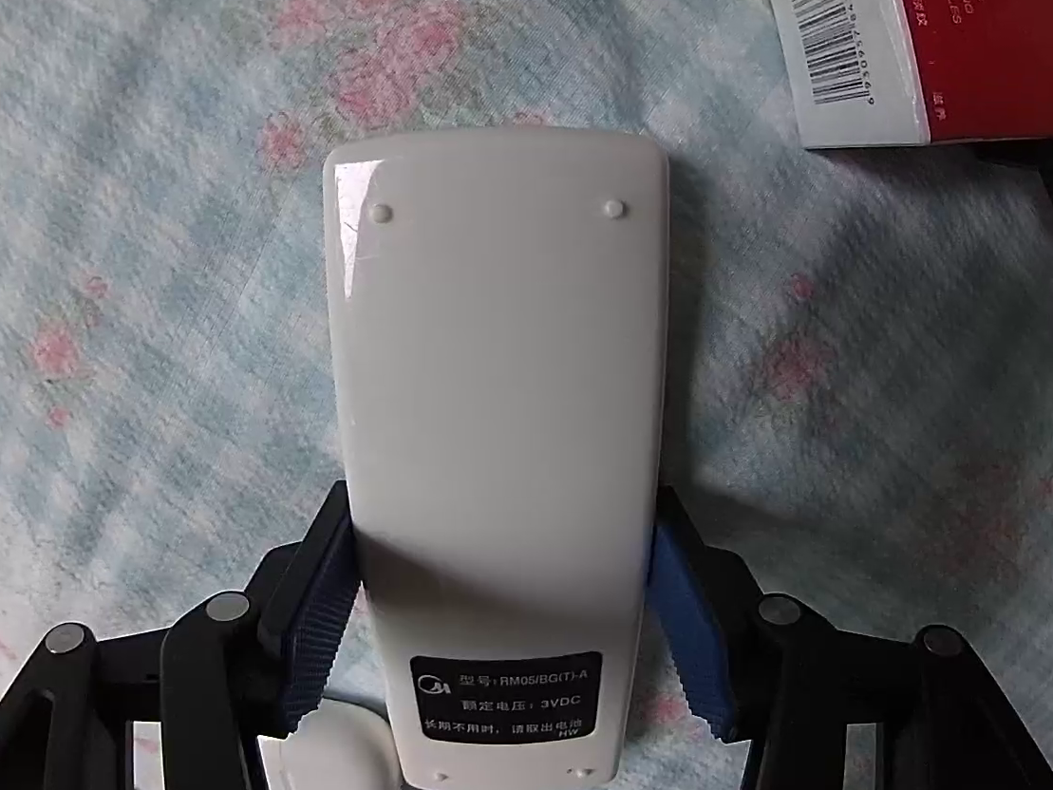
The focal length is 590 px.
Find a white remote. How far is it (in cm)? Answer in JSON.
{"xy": [498, 414], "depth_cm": 9.4}
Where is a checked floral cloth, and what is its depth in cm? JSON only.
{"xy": [32, 196], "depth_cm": 9.9}
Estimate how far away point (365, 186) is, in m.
0.086
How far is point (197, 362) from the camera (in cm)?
11.1
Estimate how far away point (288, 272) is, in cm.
10.7
